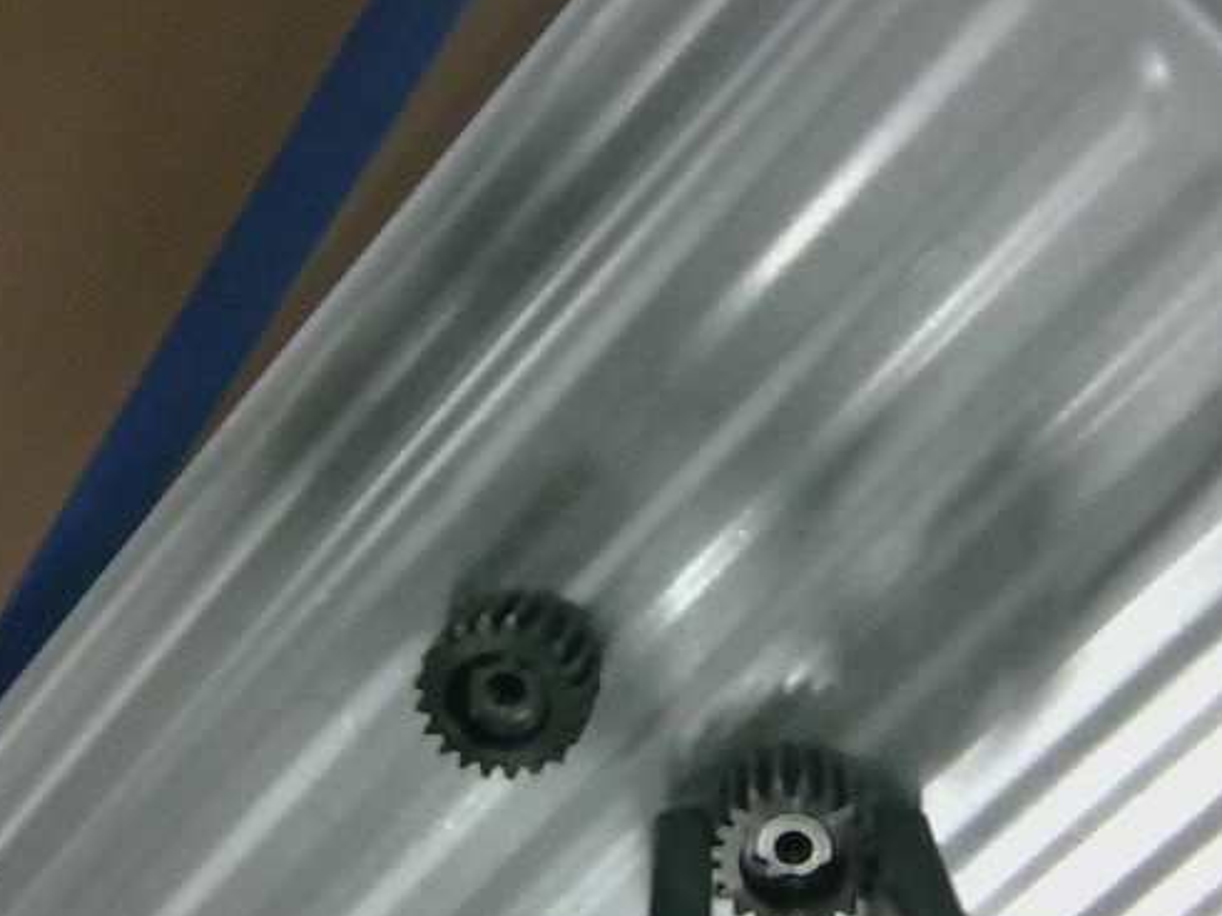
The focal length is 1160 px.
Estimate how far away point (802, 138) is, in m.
0.137
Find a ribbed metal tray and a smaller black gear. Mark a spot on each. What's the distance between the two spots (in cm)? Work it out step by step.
Ribbed metal tray: pixel (944, 302), depth ≈ 14.1 cm
Smaller black gear: pixel (508, 683), depth ≈ 14.9 cm
Offset across the image ≈ 7.2 cm
Depth offset = 14.9 - 14.1 = 0.8 cm
Distance = sqrt(offset across the image^2 + depth offset^2) = sqrt(7.2^2 + 0.8^2) = 7.2 cm
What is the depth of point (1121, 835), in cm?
15.5
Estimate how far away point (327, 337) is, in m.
0.146
